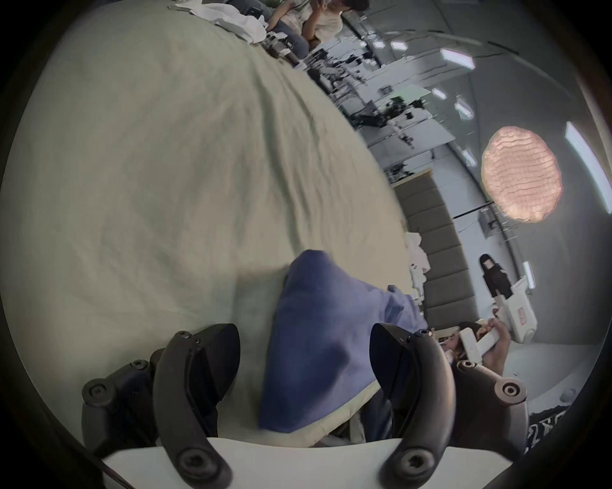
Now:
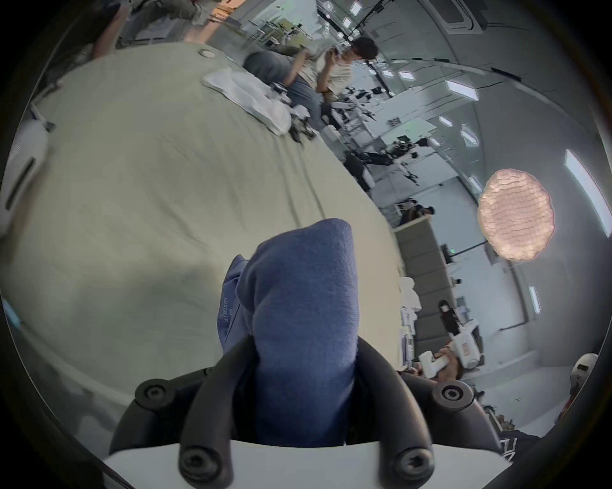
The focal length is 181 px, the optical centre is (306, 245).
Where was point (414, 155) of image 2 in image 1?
[409, 115]
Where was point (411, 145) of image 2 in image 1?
[406, 106]
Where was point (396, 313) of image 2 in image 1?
[407, 271]
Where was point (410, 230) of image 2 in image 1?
[411, 184]
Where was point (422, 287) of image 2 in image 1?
[428, 246]
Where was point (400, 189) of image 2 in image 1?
[393, 153]
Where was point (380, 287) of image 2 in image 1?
[390, 234]
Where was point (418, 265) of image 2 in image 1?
[423, 221]
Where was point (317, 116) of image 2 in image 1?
[303, 53]
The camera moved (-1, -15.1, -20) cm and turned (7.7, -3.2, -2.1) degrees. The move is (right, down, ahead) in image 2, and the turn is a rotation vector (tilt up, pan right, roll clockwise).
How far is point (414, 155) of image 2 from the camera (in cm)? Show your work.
In image 1: (409, 115)
Lens distortion: too large to triangulate
Depth by eye: about 220.3 cm
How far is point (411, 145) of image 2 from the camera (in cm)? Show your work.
In image 1: (406, 106)
Lens distortion: too large to triangulate
Depth by eye: about 220.3 cm
